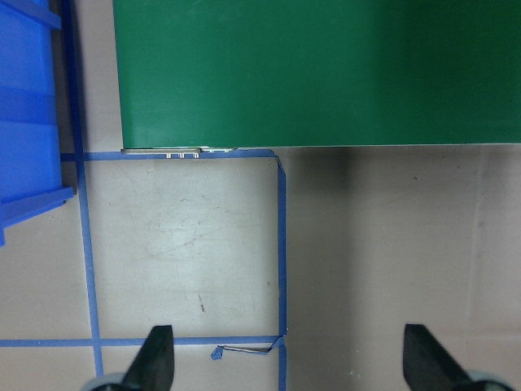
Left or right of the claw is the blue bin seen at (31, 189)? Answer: Left!
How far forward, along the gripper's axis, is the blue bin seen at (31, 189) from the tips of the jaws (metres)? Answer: 0.231 metres forward.
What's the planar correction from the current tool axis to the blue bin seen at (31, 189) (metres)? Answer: 0.252 metres left, 0.039 metres up.
